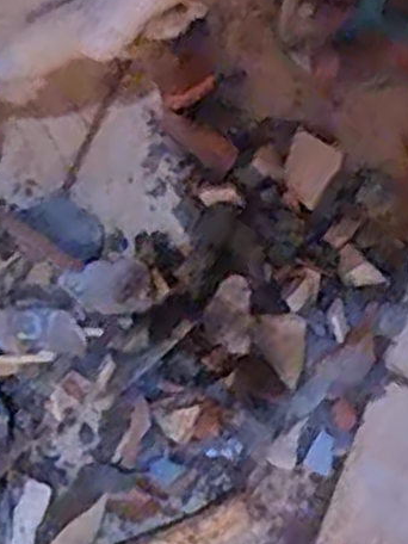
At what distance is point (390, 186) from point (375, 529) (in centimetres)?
23.3

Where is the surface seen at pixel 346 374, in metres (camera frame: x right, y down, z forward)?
(0.097, 0.069, 0.598)

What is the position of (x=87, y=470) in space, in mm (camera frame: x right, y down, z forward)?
(-76, 130, 605)

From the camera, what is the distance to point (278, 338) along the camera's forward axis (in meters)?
0.595

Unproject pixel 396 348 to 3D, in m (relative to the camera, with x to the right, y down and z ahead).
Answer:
(0.131, 0.052, 0.599)

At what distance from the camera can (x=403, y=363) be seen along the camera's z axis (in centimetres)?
59.7

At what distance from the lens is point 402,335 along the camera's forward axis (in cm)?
60.0

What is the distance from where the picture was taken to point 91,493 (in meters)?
0.587

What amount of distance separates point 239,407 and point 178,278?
3.82 inches

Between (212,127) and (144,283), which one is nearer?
(144,283)

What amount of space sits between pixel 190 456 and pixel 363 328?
0.468 feet

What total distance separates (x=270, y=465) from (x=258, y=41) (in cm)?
30.6

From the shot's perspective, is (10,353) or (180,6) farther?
(10,353)

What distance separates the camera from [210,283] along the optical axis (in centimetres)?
60.5

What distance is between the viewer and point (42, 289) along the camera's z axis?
637mm

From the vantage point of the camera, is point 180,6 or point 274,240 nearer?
point 180,6

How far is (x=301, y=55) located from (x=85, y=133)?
172 millimetres

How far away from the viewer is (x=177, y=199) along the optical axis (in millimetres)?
640

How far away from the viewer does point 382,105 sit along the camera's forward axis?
0.630m

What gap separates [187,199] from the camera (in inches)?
24.97

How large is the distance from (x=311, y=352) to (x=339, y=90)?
0.630 ft
